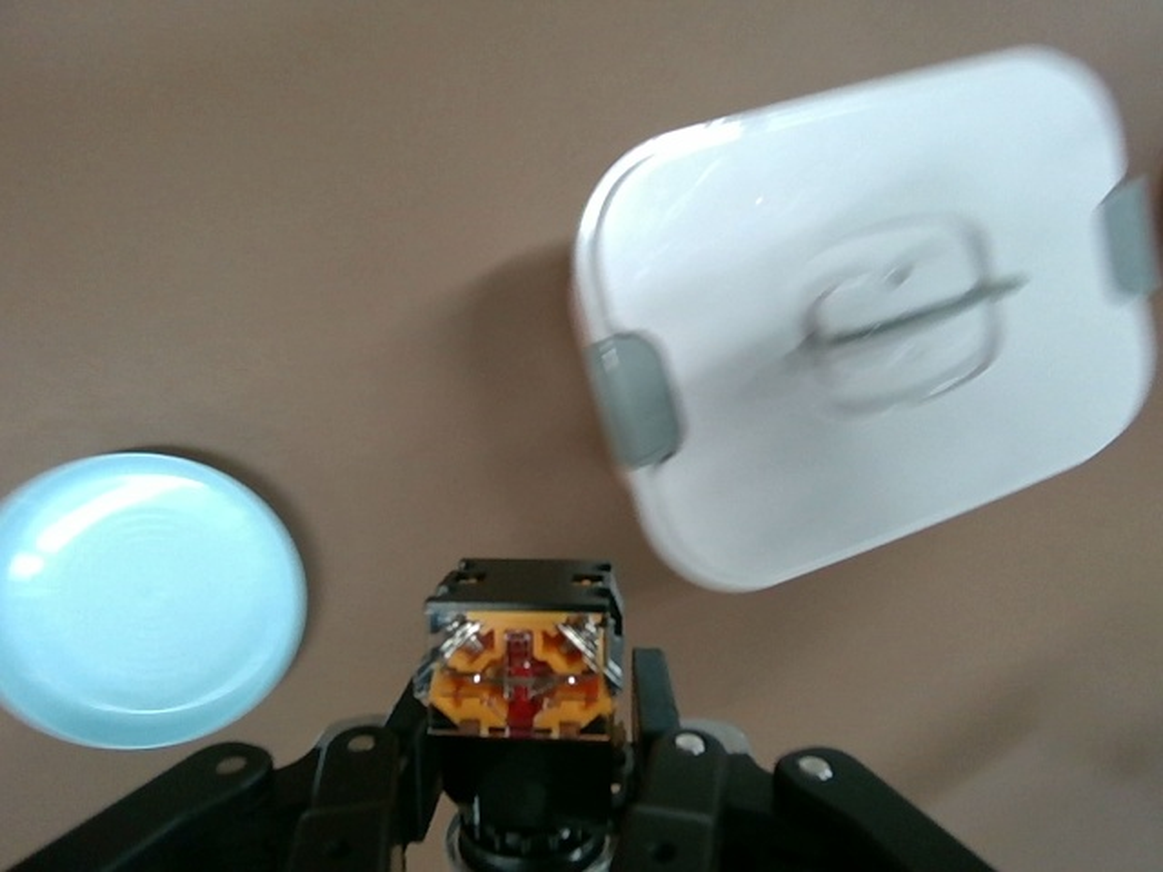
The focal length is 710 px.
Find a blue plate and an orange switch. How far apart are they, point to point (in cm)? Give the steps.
Blue plate: pixel (137, 600), depth ≈ 43.7 cm
Orange switch: pixel (522, 665), depth ≈ 11.8 cm
Difference across the image ≈ 27.8 cm
Depth difference = 43.7 − 11.8 = 31.9 cm
Straight-line distance = √(difference across the image² + depth difference²) = √(27.8² + 31.9²) = 42.3 cm
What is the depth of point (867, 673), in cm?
57.4
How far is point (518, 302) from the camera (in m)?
0.479
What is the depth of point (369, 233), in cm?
45.3
